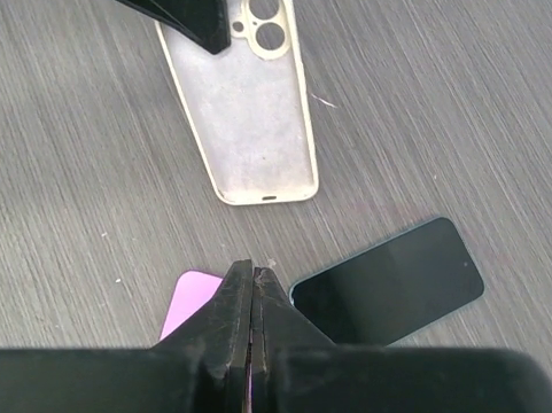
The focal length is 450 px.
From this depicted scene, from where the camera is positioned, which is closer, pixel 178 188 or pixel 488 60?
pixel 178 188

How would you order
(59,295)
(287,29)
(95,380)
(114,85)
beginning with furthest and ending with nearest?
(114,85)
(59,295)
(287,29)
(95,380)

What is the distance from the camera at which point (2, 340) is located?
0.940ft

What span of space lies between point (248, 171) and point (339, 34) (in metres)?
0.16

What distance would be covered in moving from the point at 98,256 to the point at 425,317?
24.3 centimetres

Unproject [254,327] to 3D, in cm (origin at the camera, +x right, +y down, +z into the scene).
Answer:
(-0.4, 2.5, 9.0)

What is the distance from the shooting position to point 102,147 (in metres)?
0.33

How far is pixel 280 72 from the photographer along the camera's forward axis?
0.26m

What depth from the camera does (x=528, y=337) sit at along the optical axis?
0.36m

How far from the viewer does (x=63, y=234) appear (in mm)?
310

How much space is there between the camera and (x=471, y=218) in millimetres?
373

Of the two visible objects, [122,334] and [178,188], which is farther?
[178,188]

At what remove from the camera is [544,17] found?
44.0 centimetres

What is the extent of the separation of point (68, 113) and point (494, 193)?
0.35 metres

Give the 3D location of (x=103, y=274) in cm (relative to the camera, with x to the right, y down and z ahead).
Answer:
(-12.1, 4.8, 30.9)

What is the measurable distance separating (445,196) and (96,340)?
0.29 metres

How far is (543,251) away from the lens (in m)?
0.38

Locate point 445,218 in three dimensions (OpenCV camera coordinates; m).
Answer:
(0.134, 0.010, 0.359)

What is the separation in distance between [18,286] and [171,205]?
0.384 ft

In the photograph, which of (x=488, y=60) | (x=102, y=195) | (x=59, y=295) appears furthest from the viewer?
(x=488, y=60)

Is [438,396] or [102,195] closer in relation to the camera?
[438,396]

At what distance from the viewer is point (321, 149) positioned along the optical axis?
363 millimetres

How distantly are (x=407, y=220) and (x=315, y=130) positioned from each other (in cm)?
10.4
